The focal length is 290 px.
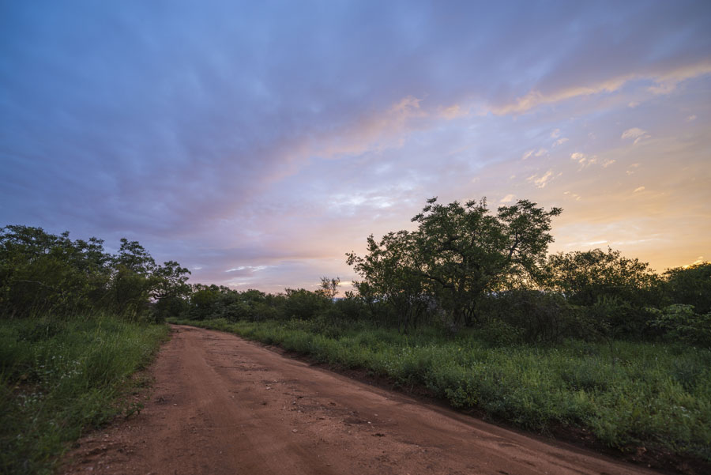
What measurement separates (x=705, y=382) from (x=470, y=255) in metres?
8.65

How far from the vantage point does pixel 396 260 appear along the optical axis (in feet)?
53.8

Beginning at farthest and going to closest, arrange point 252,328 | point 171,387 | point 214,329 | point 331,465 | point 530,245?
point 214,329 → point 252,328 → point 530,245 → point 171,387 → point 331,465

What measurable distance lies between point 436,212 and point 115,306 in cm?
1797

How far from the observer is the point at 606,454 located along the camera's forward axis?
13.5ft

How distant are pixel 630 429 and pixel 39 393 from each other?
9.04 meters

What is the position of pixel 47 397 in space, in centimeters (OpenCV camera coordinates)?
(-418, 217, 388)

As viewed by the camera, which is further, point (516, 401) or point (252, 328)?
point (252, 328)

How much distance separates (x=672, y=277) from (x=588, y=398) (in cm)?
1518

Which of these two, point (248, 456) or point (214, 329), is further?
point (214, 329)

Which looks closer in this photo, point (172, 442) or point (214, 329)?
point (172, 442)

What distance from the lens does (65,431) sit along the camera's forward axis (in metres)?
3.42

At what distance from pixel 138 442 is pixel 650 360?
12.2 metres

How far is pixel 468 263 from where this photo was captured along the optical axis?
14.4m

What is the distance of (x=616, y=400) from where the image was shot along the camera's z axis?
206 inches

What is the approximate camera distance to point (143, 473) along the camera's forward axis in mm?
3039

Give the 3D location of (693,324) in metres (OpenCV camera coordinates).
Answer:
(11.27, 2.90, 9.56)

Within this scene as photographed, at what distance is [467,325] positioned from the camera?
48.1 feet

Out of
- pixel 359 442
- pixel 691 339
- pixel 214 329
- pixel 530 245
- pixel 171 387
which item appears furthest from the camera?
pixel 214 329

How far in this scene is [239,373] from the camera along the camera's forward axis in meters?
8.12

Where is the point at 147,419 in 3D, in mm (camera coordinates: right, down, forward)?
(-3253, 2839, 4477)

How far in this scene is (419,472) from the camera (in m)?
3.25

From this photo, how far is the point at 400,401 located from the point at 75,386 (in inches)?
228
